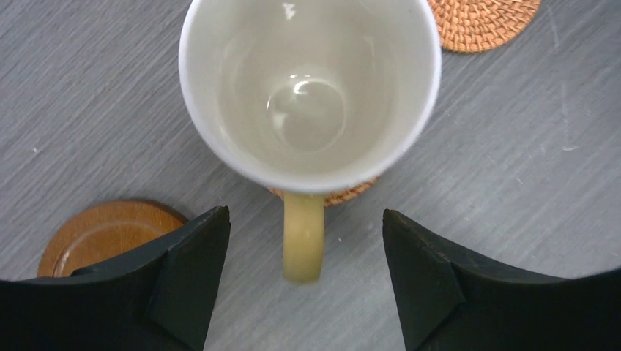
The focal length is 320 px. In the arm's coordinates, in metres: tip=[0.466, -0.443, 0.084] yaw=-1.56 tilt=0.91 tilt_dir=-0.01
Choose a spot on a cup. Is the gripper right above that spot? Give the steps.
Cup: pixel (288, 102)
Going straight down, the gripper lands at: (305, 215)
Offset right in the image ≈ -0.010 m
Offset up in the image ≈ 0.065 m
Image right, in the arm's axes = (cos(yaw), sin(yaw)) = (cos(-1.56), sin(-1.56)) = (0.011, -1.000)
Image up, in the arm's axes = (-sin(yaw), cos(yaw)) = (1.000, 0.011)
Move = offset right × image right + offset up × image up = -0.010 × (0.011, -1.000) + 0.065 × (1.000, 0.011) = (0.065, 0.011) m
Goal = tip + move = (0.466, -0.443) + (0.065, 0.011) = (0.531, -0.432) m
Distance to move = √(0.065² + 0.011²) = 0.066 m
Lined up (within 0.02 m)? 0.066 ≥ 0.02, so no
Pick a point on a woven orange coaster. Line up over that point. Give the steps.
Woven orange coaster: pixel (480, 23)
Going straight down, the gripper lands at: (305, 215)
Offset right in the image ≈ 0.111 m
Offset up in the image ≈ 0.118 m
Image right, in the arm's axes = (cos(yaw), sin(yaw)) = (cos(-1.56), sin(-1.56)) = (0.011, -1.000)
Image up, in the arm's axes = (-sin(yaw), cos(yaw)) = (1.000, 0.011)
Move = offset right × image right + offset up × image up = 0.111 × (0.011, -1.000) + 0.118 × (1.000, 0.011) = (0.119, -0.110) m
Goal = tip + move = (0.466, -0.443) + (0.119, -0.110) = (0.585, -0.553) m
Distance to move = √(0.119² + (-0.110)²) = 0.162 m
Lined up already (within 0.02 m)? 0.162 ≥ 0.02, so no
